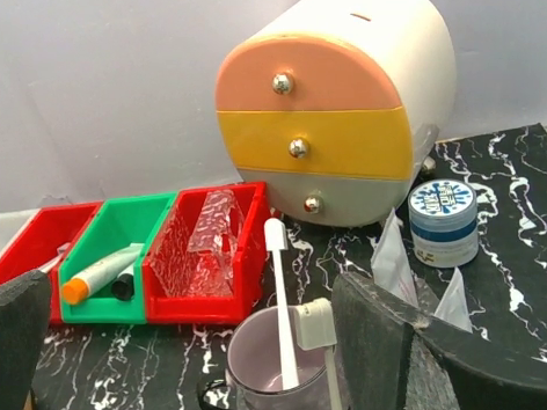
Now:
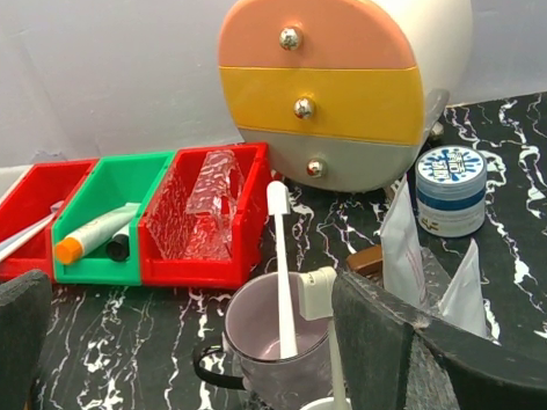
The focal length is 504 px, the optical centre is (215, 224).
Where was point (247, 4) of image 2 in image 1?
[241, 53]
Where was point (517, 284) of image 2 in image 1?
[512, 312]
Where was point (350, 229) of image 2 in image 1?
[349, 263]
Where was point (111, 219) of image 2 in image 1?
[116, 259]
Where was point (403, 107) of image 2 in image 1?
[392, 144]
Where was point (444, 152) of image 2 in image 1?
[435, 185]
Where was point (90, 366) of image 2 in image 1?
[97, 405]
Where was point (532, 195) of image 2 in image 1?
[523, 224]
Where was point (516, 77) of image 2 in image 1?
[502, 112]
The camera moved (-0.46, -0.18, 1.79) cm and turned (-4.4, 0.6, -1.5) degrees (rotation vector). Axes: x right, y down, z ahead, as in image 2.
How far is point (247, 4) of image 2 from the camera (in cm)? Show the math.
Match in image 1: (241, 53)
Lens distortion: small
Corrected for the turn = (241, 53) rotated by (4.4, -0.6, 1.5) degrees = (242, 9)
Disparity in x = 242 − 247 = -5 px, too small to triangulate
Depth ≈ 48.5 cm
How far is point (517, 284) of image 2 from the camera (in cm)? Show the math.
Match in image 1: (512, 312)
Lens distortion: small
Corrected for the turn = (512, 312) rotated by (4.4, -0.6, 1.5) degrees = (500, 280)
Disparity in x = 500 − 517 = -17 px
Pixels from centre = 500 − 215 = 285 px
Depth = (focal length × move right − pixels from centre × move ahead) ÷ disparity = (504 × (-0.46) − 285 × 1.79) ÷ (-17) = (-231.84 − 510.15) ÷ (-17) = -741.99 ÷ (-17) = 43.6 cm
